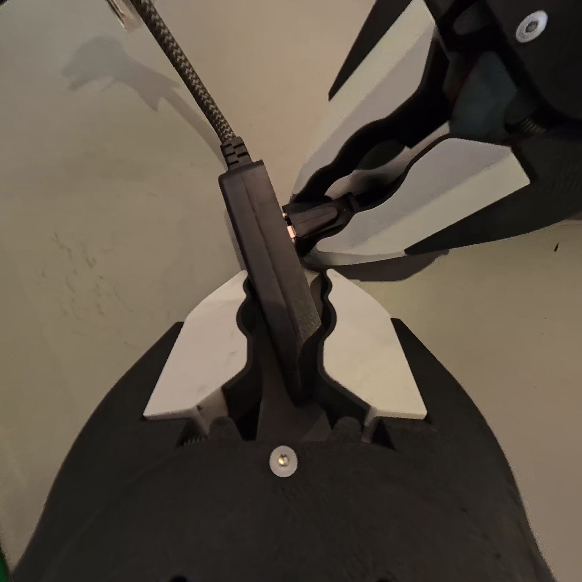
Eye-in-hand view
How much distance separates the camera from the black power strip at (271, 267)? 4.3 inches.
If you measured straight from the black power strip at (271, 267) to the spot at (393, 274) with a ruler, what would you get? 3.1 inches.
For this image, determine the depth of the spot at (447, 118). 4.2 inches.
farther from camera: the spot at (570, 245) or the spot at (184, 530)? The spot at (570, 245).
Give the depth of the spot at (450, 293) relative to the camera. 5.6 inches.
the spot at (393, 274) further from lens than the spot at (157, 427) Yes.
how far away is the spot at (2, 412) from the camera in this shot 5.9 inches.
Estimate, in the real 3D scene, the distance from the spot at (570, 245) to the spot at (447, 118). 4.3 inches.
